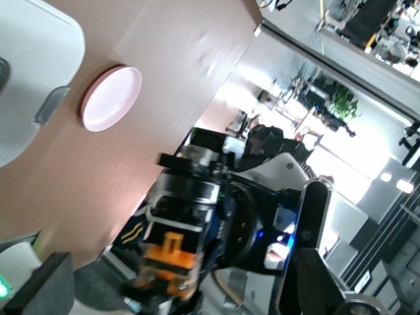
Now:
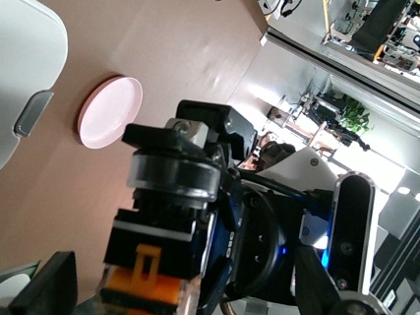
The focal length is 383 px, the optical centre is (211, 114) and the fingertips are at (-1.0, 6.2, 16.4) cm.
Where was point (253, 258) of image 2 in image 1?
[237, 239]
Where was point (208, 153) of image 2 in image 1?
[210, 169]
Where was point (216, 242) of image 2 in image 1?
[212, 228]
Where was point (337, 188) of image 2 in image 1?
[304, 190]
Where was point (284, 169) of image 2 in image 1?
[266, 171]
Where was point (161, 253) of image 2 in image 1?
[181, 238]
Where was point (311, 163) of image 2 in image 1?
[287, 167]
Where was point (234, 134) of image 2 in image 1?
[229, 152]
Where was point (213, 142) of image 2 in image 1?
[214, 160]
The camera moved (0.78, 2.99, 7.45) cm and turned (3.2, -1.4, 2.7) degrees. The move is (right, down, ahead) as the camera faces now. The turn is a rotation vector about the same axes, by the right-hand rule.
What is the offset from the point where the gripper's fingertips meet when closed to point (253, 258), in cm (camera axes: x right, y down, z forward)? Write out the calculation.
In image 1: (237, 239)
Lens distortion: small
With the camera's turn undone = (237, 239) rotated by (-3.2, 1.4, -2.7) degrees = (254, 262)
Disparity in y = 262 - 258 = 4 px, too small to triangulate
Depth by eye ≈ 22.4 cm
Right of the camera = (x - centre x) × depth / focal length = (253 - 211) × 22.4 / 383 = 2.5 cm
Down from the camera = (y - centre y) × depth / focal length = (258 - 114) × 22.4 / 383 = 8.4 cm
Offset = (right, down, depth) - fingertips = (2.5, 8.4, 22.4) - (-1.0, 6.2, 16.4) = (3.5, 2.2, 6.0) cm
Between the fingers? no
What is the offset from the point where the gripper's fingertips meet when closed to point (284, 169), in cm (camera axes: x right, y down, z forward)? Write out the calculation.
In image 1: (266, 171)
Lens distortion: small
With the camera's turn undone = (266, 171) rotated by (-3.2, 1.4, -2.7) degrees = (279, 190)
Disparity in y = 190 - 169 = 21 px
Pixels from centre = 190 - 114 = 76 px
Depth = (focal length × move down - pixels from centre × move ahead) / disparity = (383 × 2.99 - 76 × 7.45) / 21 = (1145.17 - 566.2) / 21 = 578.97 / 21 = 27.6 cm
Right of the camera = (x - centre x) × depth / focal length = (284 - 211) × 27.6 / 383 = 5.3 cm
Down from the camera = (y - centre y) × depth / focal length = (169 - 114) × 27.6 / 383 = 4.0 cm
Offset = (right, down, depth) - fingertips = (5.3, 4.0, 27.6) - (-1.0, 6.2, 16.4) = (6.3, -2.2, 11.2) cm
Between the fingers? no
